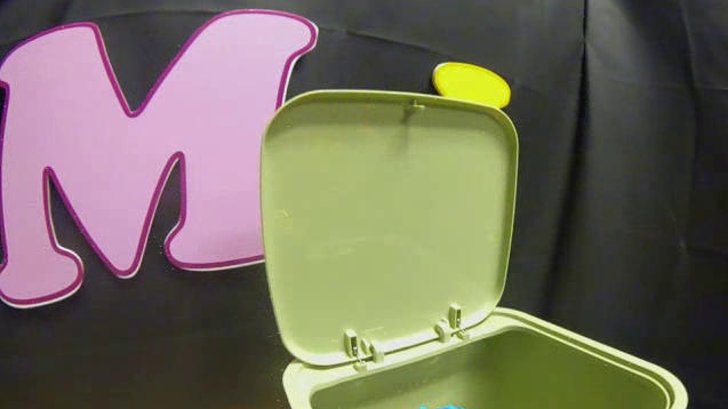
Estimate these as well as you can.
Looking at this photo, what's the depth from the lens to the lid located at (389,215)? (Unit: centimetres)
24.7 cm
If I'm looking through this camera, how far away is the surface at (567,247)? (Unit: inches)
28.0 in
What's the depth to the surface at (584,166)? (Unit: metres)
0.688 m
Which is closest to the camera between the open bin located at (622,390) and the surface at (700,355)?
the open bin located at (622,390)
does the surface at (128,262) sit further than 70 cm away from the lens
no
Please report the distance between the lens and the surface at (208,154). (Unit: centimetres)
32.7 cm
